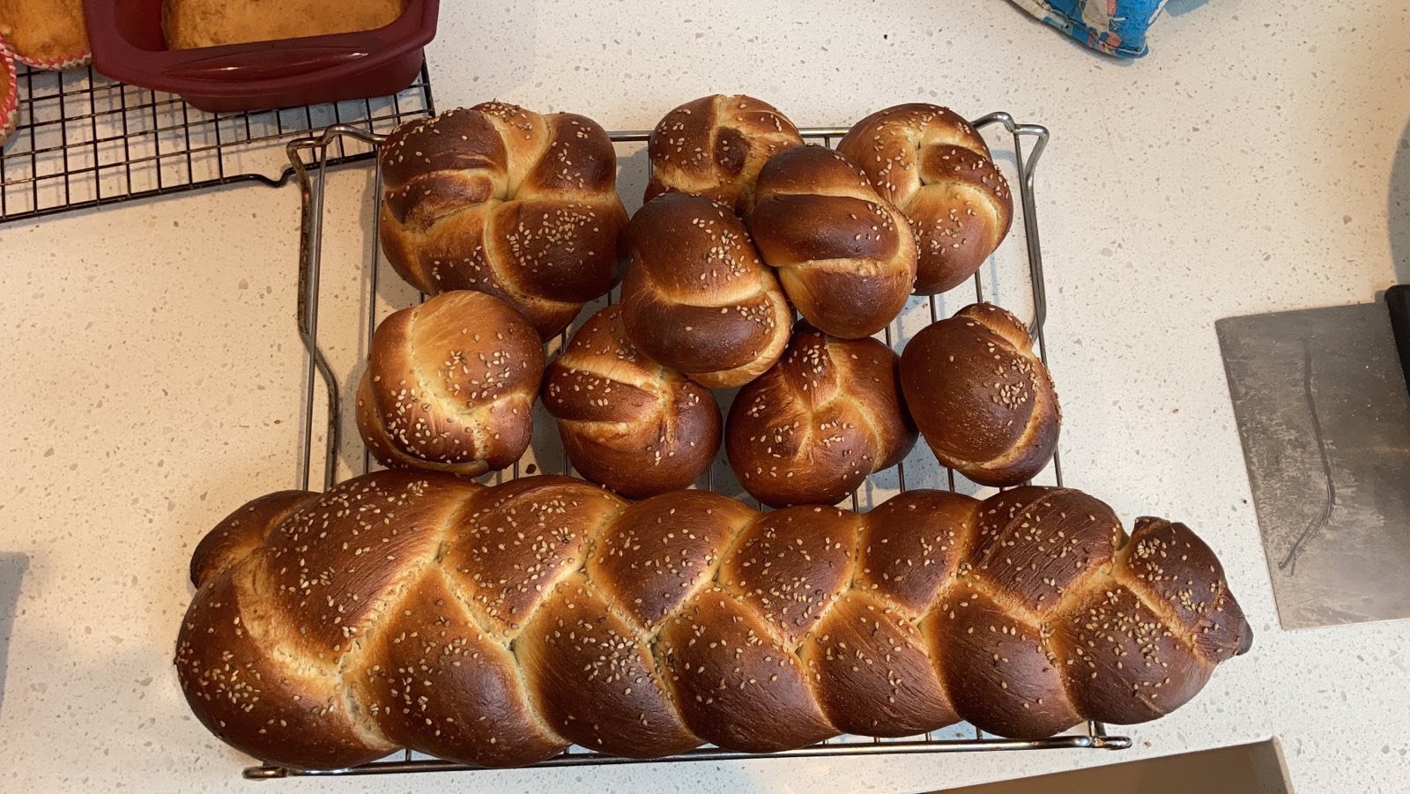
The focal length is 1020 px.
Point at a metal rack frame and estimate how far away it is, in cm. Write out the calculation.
Position in the image: (307, 331)
Edge pixels: (300, 324), (1125, 740)
Size in the image = sqrt((1125 - 300)^2 + (740 - 324)^2) = 924 px
Physical size ≈ 44.9 cm
Depth = focal length * physical size / size in the image = 1020 * 44.9 / 924 = 49.6 cm
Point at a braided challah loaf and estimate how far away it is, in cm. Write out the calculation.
Position in the image: (684, 624)
Edge pixels: (185, 624), (1234, 615)
Size in the image = sqrt((1234 - 185)^2 + (624 - 615)^2) = 1049 px
Physical size ≈ 41.1 cm
Depth = focal length * physical size / size in the image = 1020 * 41.1 / 1049 = 40.0 cm
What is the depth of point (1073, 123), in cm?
55.8
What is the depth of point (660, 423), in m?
0.43
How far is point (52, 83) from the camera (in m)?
0.53
